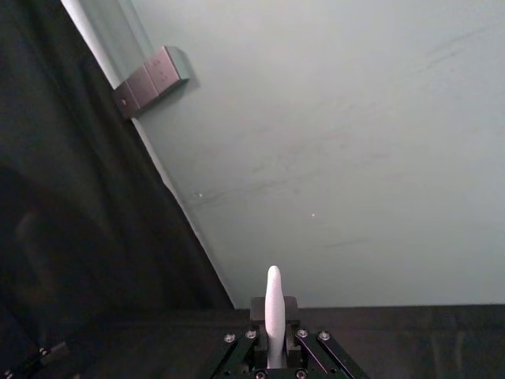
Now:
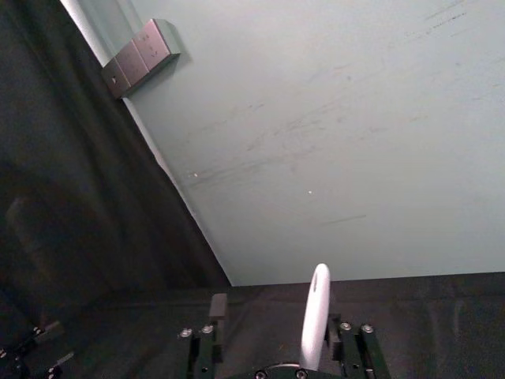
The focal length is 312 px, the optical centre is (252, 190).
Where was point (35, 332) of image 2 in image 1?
[41, 353]
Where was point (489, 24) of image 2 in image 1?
[485, 62]
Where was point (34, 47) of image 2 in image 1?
[49, 70]
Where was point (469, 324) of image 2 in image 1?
[471, 356]
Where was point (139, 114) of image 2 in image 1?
[147, 135]
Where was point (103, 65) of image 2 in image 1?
[114, 88]
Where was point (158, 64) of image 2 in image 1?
[167, 88]
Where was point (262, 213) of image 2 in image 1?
[265, 234]
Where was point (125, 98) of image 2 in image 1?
[134, 119]
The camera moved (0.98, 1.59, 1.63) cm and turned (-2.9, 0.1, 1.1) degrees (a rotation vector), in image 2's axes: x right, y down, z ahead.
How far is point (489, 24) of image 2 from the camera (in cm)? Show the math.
Same point in image 1: (485, 62)
Lens distortion: small
With the camera's turn undone = (485, 62) rotated by (2.9, -0.1, -1.1) degrees = (487, 39)
Parallax in y = 39 - 24 = 15 px
Pixels from centre = 39 - 190 = -151 px
Depth = (focal length * move down - pixels from centre * move ahead) / parallax = (312 * 1.59 - (-151) * 1.63) / 15 = (496.08 - (-246.13)) / 15 = 742.21 / 15 = 49.5 cm
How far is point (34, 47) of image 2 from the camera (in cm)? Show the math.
Same point in image 1: (49, 70)
Lens distortion: small
With the camera's turn undone = (49, 70) rotated by (2.9, -0.1, -1.1) degrees = (42, 55)
Parallax in x = 42 - 34 = 8 px, too small to triangulate
Depth ≈ 82.2 cm
